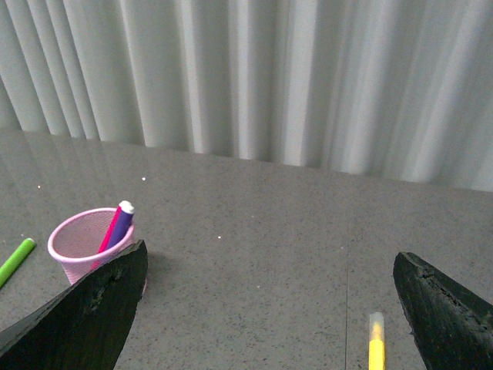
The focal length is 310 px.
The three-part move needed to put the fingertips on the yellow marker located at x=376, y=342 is 12.7 cm to the right, 22.8 cm down and 11.9 cm forward.
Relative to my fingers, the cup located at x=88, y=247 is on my left.
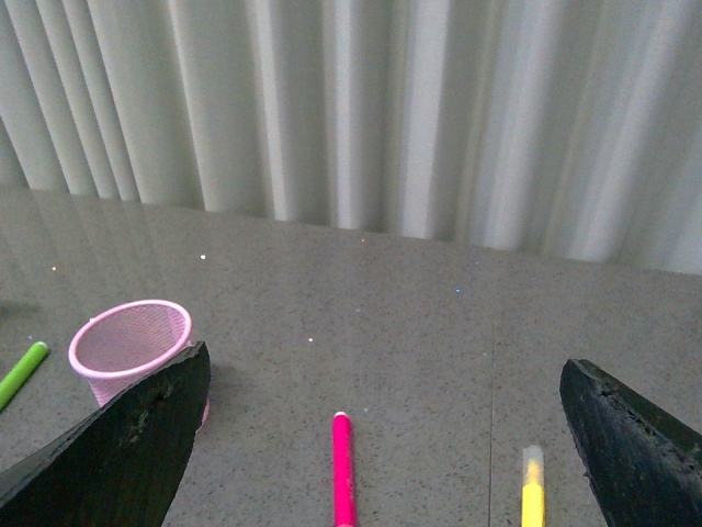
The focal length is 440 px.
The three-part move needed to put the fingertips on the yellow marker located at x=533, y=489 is 12.7 cm to the right, 23.3 cm down and 12.1 cm forward.
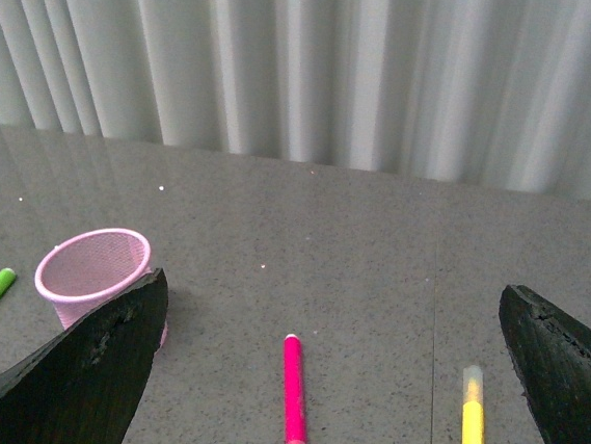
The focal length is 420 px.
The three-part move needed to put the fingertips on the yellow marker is 12.6 cm to the right, 23.3 cm down and 12.2 cm forward.
